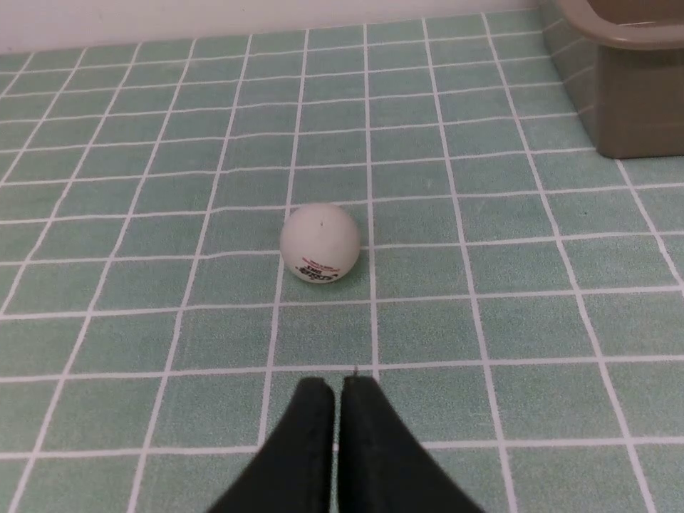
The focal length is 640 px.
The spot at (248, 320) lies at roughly 32.0 cm from the camera.
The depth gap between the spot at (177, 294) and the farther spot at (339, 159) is 8.2 cm.
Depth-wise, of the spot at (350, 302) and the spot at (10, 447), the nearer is the spot at (10, 447).
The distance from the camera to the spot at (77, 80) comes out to 52.9 cm.
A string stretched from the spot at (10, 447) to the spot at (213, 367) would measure 9.2 cm.
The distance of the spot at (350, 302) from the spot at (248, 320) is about 5.2 cm.
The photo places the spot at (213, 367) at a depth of 29.9 cm.
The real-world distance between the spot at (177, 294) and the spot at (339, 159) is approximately 14.4 cm.
